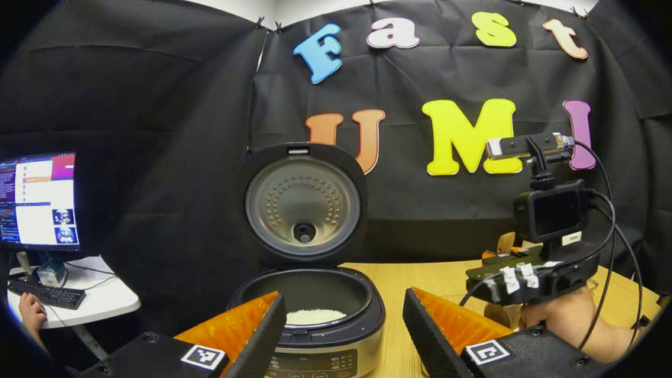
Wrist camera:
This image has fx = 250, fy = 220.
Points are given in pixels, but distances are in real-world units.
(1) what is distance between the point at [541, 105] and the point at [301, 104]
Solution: About 1025 mm
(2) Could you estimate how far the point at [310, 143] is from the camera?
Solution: About 370 mm
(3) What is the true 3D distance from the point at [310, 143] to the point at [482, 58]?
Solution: About 824 mm
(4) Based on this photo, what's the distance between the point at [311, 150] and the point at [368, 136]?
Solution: About 591 mm
